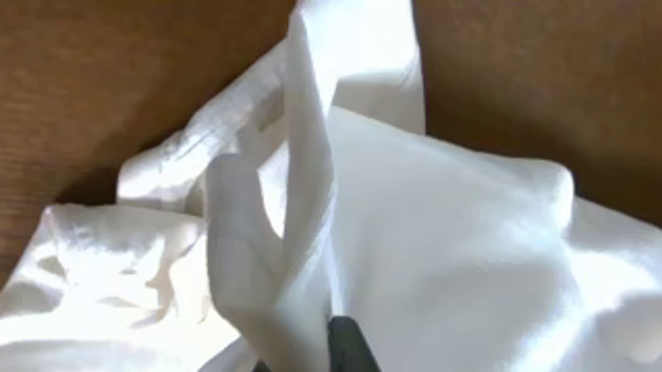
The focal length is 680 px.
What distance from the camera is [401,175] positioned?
24.9 centimetres

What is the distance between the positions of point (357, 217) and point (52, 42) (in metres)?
0.122

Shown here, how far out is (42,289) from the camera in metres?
0.229

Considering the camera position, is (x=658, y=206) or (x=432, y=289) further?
(x=658, y=206)

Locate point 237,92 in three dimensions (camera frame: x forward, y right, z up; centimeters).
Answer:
(23.8, -3.3, 3.4)

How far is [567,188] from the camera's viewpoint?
0.884ft

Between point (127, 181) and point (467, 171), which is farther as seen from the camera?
point (467, 171)

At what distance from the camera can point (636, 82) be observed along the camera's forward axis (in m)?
0.287

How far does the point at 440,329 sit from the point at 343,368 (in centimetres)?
18.4

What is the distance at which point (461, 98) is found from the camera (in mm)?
269

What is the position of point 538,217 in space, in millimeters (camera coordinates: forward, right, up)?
(267, 81, -12)

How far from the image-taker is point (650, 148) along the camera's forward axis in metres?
0.298

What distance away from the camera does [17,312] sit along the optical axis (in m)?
0.227

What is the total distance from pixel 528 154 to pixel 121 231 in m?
0.165

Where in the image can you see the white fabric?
[490, 258]

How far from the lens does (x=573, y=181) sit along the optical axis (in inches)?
11.47

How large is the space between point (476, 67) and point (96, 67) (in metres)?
0.144

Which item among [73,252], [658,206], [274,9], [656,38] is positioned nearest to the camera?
[73,252]
